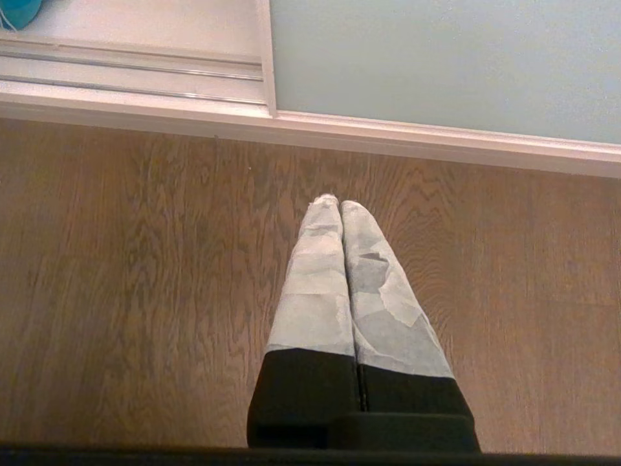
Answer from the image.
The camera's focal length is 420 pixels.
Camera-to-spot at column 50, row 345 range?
Approx. 607 millimeters.
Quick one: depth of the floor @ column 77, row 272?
Approx. 633 millimeters.
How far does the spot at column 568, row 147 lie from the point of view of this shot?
Approx. 637 millimeters.
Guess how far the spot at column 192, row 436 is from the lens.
Approx. 593 millimeters.
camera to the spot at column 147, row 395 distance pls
Approx. 601 millimeters.
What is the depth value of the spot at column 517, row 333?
Approx. 661 millimeters.
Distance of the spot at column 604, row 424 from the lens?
Approx. 646 millimeters.
